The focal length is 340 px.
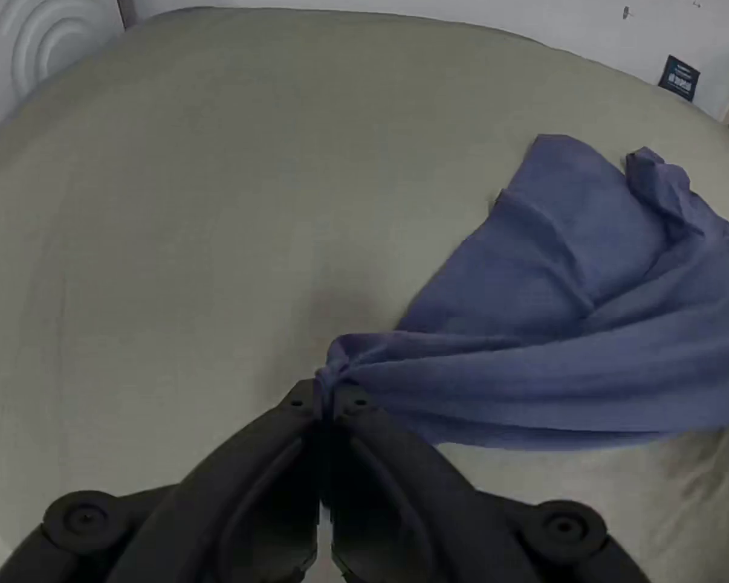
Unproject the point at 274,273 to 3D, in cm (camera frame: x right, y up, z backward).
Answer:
(-6.3, 1.2, -23.6)

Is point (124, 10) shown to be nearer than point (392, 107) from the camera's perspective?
No

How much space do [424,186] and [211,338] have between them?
8.59 inches

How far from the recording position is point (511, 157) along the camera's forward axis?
33.8 cm

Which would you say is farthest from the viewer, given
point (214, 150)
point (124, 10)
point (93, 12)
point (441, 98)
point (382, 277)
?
point (124, 10)

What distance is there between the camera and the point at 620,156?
378mm

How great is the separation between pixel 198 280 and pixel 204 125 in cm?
22.2

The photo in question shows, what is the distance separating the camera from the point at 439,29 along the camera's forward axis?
2.095ft

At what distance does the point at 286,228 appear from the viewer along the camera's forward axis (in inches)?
10.18

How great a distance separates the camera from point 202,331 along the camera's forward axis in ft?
0.679

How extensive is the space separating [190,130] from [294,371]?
0.306 m

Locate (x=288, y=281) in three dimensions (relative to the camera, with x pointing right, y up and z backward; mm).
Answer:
(-53, 6, -233)

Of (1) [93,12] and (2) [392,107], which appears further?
(1) [93,12]

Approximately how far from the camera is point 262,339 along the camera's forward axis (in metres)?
0.209

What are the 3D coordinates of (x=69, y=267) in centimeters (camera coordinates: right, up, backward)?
(-24.6, 1.1, -21.6)

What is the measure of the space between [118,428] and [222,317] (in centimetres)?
10.1

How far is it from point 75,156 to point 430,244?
420mm

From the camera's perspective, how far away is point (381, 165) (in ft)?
1.019

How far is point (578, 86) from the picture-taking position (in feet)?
1.717

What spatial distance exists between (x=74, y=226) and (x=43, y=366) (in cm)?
14.3

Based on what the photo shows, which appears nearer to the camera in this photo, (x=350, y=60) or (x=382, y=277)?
(x=382, y=277)

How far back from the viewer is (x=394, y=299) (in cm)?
23.2

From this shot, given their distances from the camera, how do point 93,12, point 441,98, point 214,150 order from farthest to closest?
point 93,12, point 441,98, point 214,150
